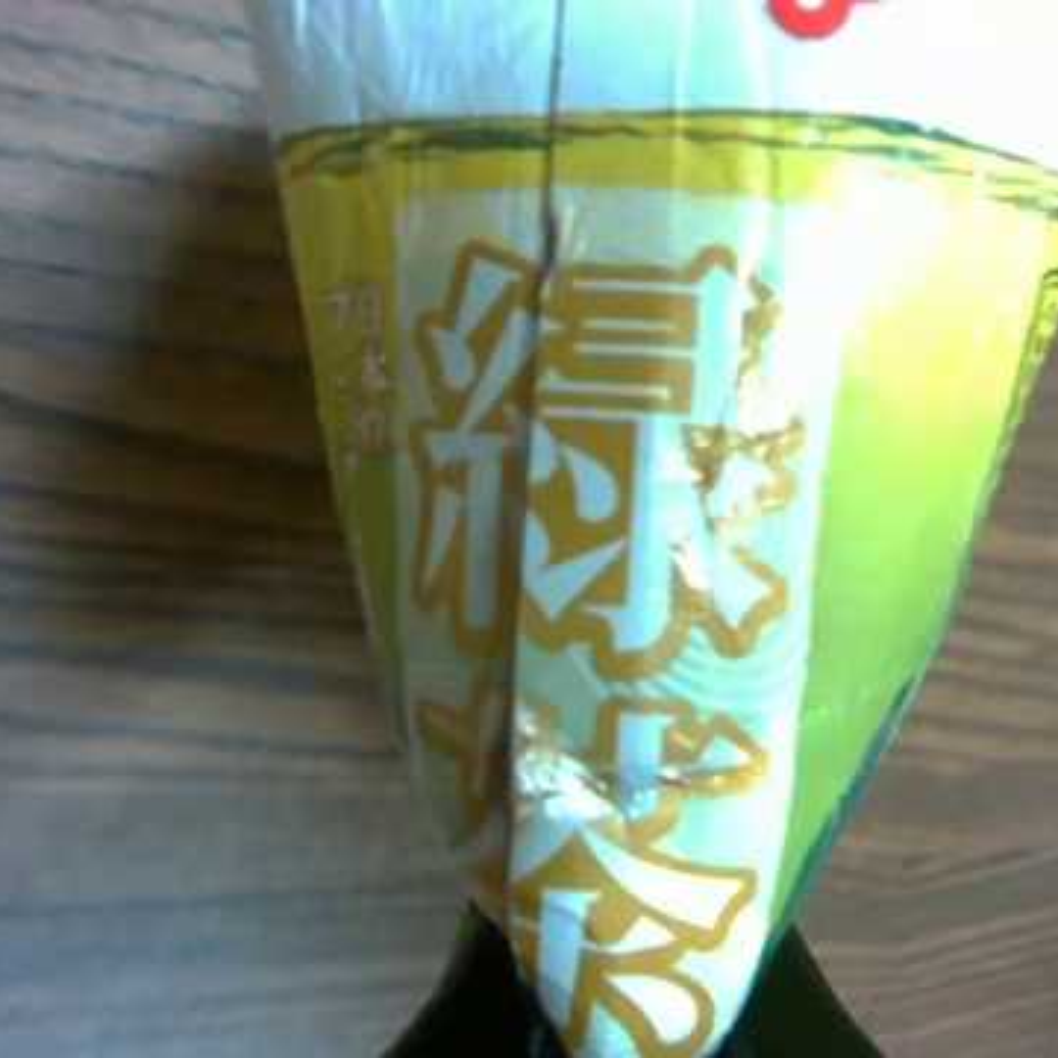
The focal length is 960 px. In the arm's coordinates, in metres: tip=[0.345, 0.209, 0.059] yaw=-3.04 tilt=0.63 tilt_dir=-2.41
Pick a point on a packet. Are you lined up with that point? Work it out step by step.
Packet: pixel (692, 224)
Spot straight below the gripper: (428, 717)
Gap right in the picture ≈ -0.015 m (as if seen from straight overhead; perspective puts the point's pixel right of the landing spot)
Gap up in the picture ≈ 0.055 m
Picture right, in the arm's axes = (cos(yaw), sin(yaw)) = (cos(-3.04), sin(-3.04)) = (-0.995, -0.101)
Picture up, in the arm's axes = (-sin(yaw), cos(yaw)) = (0.101, -0.995)
Move = gap right × picture right + gap up × picture up = -0.015 × (-0.995, -0.101) + 0.055 × (0.101, -0.995) = (0.020, -0.053) m
Goal = tip + move = (0.345, 0.209) + (0.020, -0.053) = (0.365, 0.156) m
Distance to move = √(0.020² + (-0.053)²) = 0.057 m
Lined up (within 0.02 m)? 0.057 ≥ 0.02, so no
